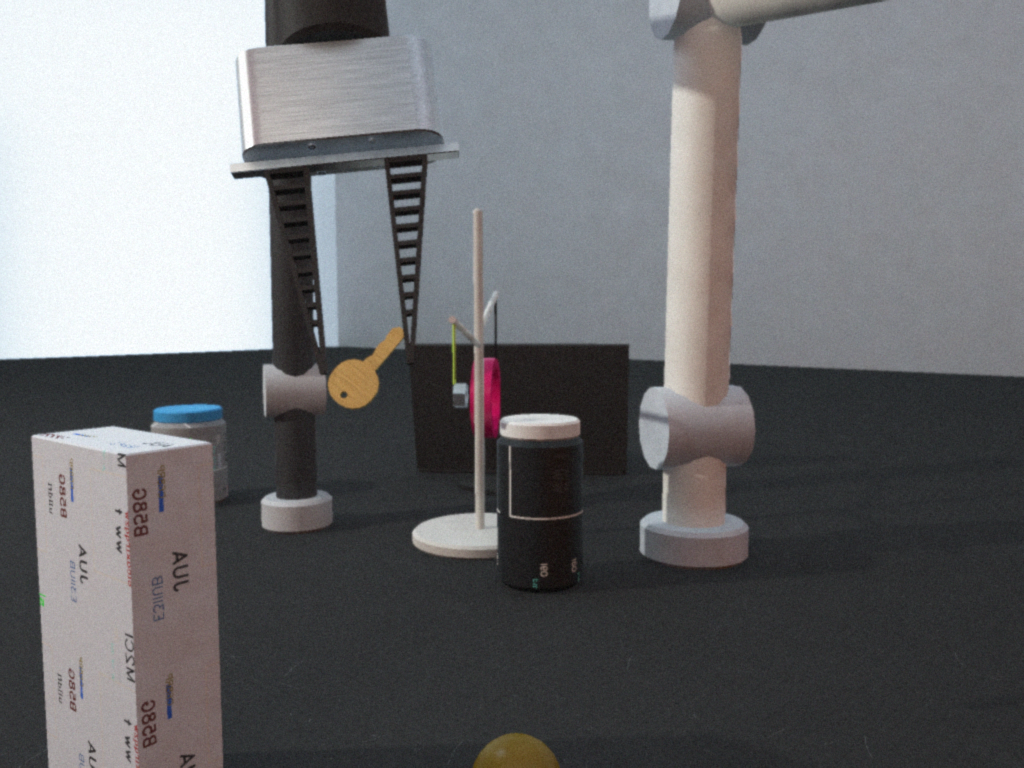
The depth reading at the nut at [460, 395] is 71 cm.
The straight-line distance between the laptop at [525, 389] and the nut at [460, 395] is 50 cm.
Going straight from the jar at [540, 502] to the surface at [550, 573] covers 6 cm.
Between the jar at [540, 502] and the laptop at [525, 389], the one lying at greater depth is the laptop.
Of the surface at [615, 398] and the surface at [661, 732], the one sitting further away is the surface at [615, 398].
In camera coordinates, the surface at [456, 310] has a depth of 511 cm.
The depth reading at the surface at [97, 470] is 37 cm.
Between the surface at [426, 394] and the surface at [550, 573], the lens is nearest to the surface at [550, 573].
